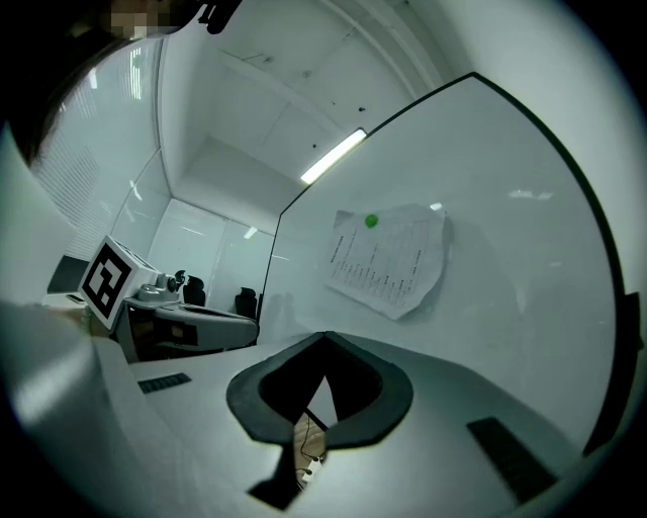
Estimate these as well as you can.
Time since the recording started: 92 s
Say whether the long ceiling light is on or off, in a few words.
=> It is on.
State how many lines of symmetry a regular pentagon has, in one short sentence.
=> A regular pentagon has five lines of symmetry.
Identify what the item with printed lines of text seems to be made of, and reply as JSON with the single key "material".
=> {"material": "paper"}
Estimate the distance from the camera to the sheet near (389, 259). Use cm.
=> The sheet near (389, 259) sits about 28.1 cm away.
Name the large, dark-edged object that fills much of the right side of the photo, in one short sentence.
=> It is a whiteboard.
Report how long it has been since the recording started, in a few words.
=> 92 seconds
